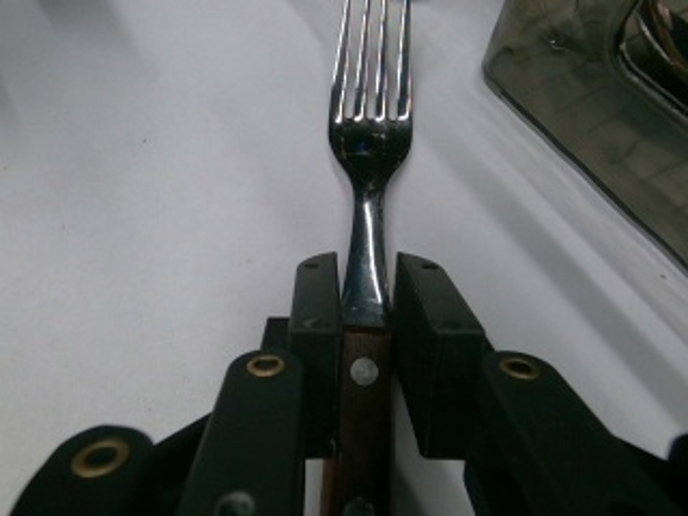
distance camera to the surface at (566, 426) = 6 cm
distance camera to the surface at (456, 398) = 7 cm
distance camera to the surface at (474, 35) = 16 cm
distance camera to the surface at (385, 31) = 15 cm
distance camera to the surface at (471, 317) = 7 cm
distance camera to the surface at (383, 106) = 13 cm
